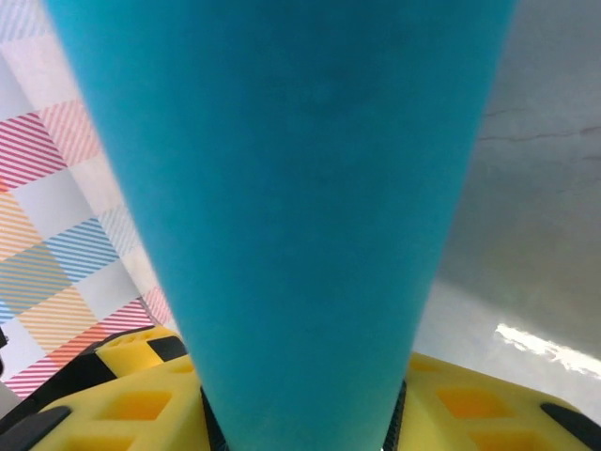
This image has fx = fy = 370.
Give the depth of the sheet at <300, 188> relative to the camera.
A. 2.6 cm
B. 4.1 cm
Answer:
B
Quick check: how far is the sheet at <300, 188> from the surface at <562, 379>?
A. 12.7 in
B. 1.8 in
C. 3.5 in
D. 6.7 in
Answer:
C
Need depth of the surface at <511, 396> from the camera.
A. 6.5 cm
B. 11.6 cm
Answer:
A
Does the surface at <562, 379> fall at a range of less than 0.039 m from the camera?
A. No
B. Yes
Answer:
A
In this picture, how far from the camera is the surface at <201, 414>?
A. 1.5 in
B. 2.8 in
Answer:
B
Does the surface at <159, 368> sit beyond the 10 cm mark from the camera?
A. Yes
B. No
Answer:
B
